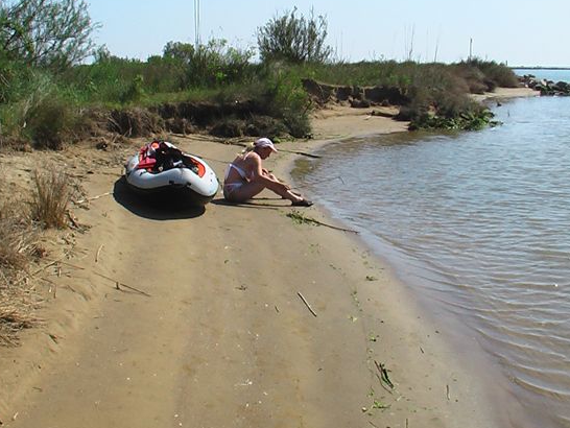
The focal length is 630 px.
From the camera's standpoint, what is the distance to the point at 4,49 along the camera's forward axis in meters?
12.7

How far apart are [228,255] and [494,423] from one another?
3636mm

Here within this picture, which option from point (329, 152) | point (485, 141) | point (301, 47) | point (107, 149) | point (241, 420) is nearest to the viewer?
point (241, 420)

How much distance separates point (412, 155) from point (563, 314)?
11049 mm

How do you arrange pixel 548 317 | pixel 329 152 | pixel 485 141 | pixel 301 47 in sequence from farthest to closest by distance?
pixel 301 47
pixel 485 141
pixel 329 152
pixel 548 317

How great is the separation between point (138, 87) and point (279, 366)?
12.2 metres

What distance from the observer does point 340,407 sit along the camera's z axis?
4276 millimetres

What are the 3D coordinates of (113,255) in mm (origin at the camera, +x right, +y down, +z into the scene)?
(-1765, 423, 6406)

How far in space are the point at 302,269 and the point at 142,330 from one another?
236 centimetres

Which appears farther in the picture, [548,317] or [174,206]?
[174,206]

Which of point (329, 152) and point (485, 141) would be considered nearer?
point (329, 152)

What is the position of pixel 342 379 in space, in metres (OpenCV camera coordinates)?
(0.43, 1.23, 4.64)

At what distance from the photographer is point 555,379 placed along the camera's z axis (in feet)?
16.1

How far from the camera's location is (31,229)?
593cm

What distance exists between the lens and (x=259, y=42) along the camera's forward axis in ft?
92.5

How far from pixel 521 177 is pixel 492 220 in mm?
4459

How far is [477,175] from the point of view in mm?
13774

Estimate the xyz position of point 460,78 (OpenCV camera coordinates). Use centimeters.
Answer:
(1036, -796, 3714)

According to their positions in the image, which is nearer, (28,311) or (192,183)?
(28,311)

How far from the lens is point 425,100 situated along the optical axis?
25473 millimetres

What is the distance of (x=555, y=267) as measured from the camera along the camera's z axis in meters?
7.39

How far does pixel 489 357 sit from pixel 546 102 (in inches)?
1577

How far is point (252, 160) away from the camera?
388 inches
